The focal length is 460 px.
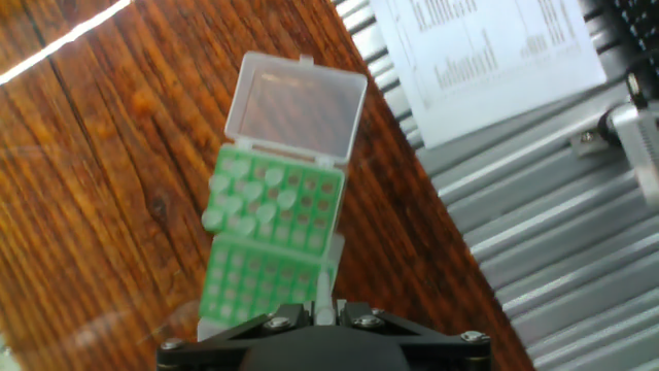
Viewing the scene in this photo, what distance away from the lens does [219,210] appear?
0.447m

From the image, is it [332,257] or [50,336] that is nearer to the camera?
[332,257]

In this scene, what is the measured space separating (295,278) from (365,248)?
15.0 cm

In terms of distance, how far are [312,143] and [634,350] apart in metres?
0.458

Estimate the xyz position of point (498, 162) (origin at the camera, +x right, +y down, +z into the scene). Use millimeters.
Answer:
(197, -22, 552)

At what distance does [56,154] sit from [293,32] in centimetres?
35.1

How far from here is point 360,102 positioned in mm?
461

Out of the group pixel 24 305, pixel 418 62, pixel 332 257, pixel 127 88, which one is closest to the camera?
pixel 332 257

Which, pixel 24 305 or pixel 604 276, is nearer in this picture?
pixel 604 276

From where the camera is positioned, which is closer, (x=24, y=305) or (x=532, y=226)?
(x=532, y=226)

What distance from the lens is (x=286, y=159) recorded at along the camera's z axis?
17.53 inches

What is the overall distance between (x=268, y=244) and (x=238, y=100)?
147 mm

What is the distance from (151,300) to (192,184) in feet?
0.540

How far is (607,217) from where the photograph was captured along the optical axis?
0.545m

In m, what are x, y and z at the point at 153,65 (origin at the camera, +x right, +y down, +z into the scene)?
(-0.225, -0.146, 0.589)

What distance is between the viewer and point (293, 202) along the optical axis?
1.442ft

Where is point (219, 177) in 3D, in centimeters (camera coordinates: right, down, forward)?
(-10.7, -0.3, 44.1)

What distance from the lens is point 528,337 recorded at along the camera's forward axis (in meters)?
0.567

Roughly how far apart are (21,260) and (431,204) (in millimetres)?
552

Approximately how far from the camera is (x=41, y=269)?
0.630 metres

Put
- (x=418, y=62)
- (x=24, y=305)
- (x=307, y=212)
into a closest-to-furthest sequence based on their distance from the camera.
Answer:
(x=307, y=212)
(x=418, y=62)
(x=24, y=305)

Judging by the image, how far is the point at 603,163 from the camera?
54.0cm

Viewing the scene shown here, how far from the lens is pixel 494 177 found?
1.818 ft
